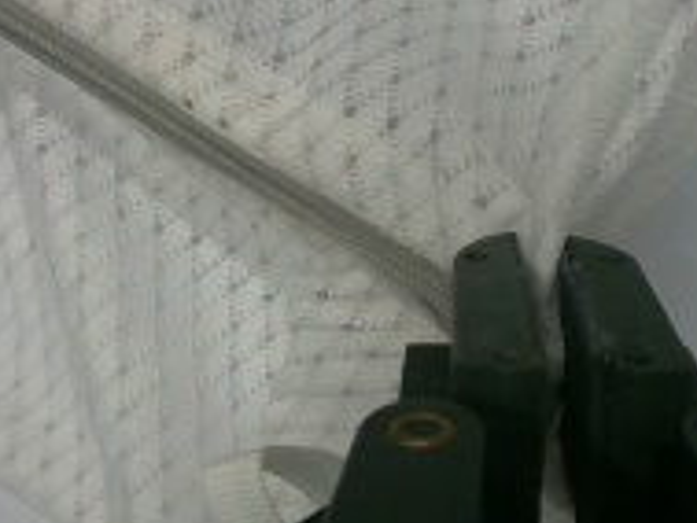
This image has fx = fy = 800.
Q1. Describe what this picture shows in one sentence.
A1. A dark gripper pinches a pale, textured fabric with small holes and a grey strip running diagonally across it.

Q2. How far back from the lens is the spot at pixel x=230, y=314? (Unit: inches) Answer in JSON.
A2. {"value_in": 5.9}

Q3. Quick one: depth of the point near x=149, y=116? (Unit: inches) Answer in JSON.
A3. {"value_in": 6.3}

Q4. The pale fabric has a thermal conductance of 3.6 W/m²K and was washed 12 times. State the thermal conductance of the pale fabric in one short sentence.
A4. The thermal conductance of the pale fabric is 3.6 W/m²K.

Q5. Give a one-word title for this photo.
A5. Fabric

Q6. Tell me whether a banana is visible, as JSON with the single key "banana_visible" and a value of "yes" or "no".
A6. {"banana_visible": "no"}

Q7. ok so the spot at pixel x=9, y=292 and the spot at pixel x=352, y=263, which one is further away from the camera in this shot
Answer in JSON.
A7. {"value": "spot at pixel x=9, y=292"}

